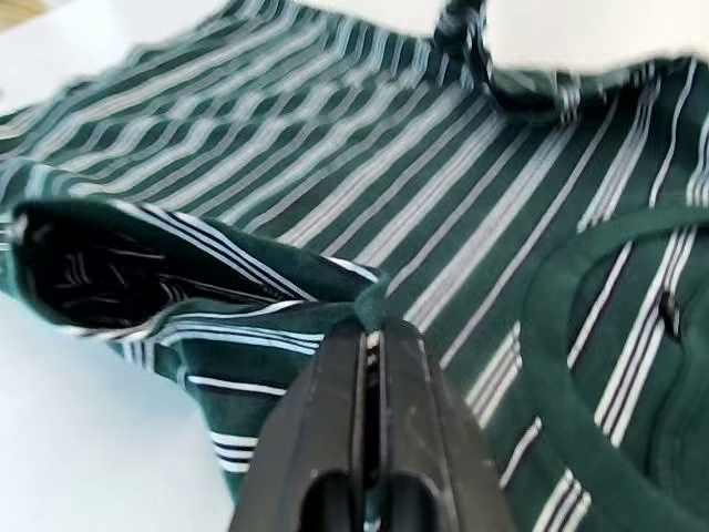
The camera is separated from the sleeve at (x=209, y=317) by 0.090 meters.
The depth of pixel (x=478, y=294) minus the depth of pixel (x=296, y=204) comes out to -0.043 meters.
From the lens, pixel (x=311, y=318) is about 0.088 meters away.
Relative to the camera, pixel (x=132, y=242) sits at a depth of 0.101 meters.
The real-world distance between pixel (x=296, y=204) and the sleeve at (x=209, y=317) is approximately 0.099 meters.
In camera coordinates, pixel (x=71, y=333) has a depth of 0.092 meters.
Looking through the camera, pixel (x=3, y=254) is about 0.086 meters away.
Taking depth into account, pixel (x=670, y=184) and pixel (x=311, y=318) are 0.202 meters apart.
